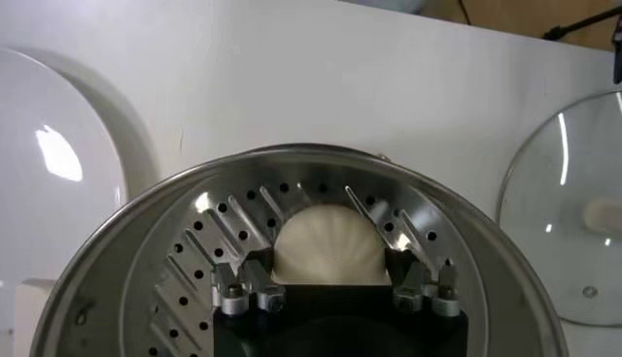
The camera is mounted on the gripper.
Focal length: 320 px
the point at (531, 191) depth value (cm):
37.9
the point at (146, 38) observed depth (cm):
35.3
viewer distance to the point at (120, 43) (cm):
35.3
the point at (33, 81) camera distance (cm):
34.5
